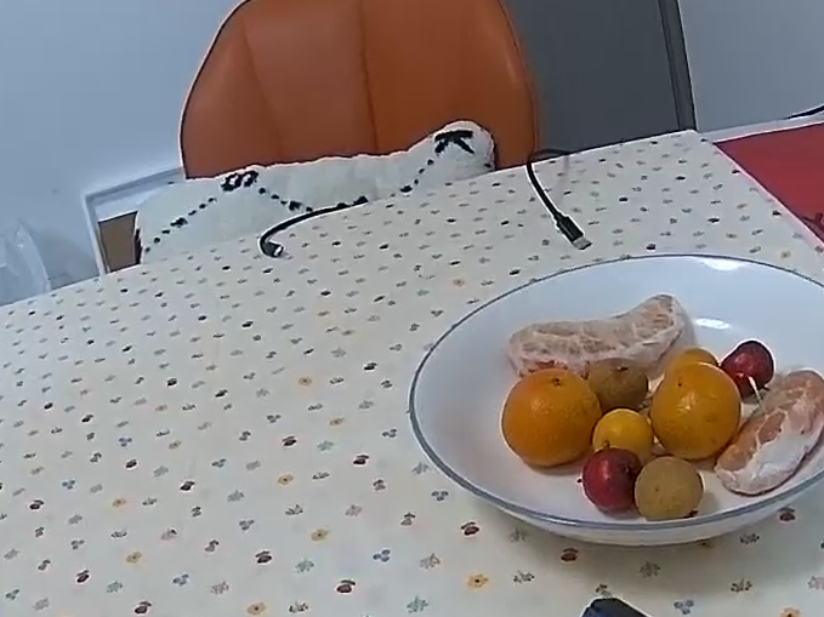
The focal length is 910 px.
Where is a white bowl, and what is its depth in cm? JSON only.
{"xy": [738, 301], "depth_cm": 40.0}
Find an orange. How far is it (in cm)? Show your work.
Location: (549, 415)
Endpoints: (534, 466), (565, 372)
Apparent span = sqrt((565 - 534)^2 + (466 - 372)^2) = 99 px
Actual span ≈ 4.1 cm
Distance from the camera = focal length * actual span / apparent span = 910 * 4.1 / 99 = 37.7 cm
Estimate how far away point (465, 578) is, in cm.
34.1
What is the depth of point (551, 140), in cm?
190.9
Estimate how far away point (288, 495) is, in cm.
42.3
